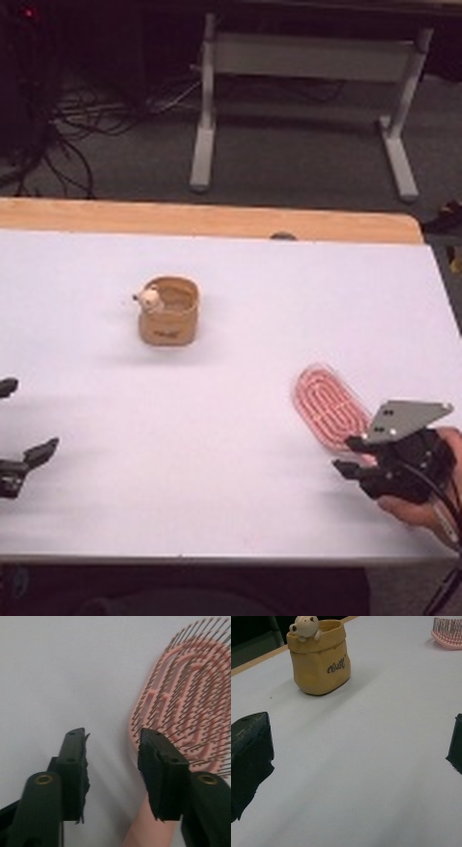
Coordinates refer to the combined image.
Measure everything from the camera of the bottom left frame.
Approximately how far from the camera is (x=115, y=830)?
0.13 metres

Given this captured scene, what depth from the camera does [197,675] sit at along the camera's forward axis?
17.4 centimetres

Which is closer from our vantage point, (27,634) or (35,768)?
(35,768)

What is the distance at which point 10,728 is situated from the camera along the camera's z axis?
0.457ft

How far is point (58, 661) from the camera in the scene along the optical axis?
0.540ft

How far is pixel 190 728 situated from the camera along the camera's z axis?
0.16 m

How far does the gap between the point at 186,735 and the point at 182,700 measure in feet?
0.09

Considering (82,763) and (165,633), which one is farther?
(165,633)

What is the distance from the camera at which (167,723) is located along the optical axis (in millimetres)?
157

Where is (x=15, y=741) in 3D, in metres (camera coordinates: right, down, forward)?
(-0.069, 0.007, 0.137)

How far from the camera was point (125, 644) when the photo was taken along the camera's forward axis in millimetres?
183

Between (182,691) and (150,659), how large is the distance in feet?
0.13

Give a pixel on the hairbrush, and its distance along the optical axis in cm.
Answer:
[199,698], 16.8 cm

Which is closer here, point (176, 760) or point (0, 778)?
point (176, 760)

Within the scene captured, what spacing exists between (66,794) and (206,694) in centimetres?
14.0

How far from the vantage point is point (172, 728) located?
15.6 cm

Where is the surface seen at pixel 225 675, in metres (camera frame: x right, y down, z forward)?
(0.088, -0.045, 0.177)
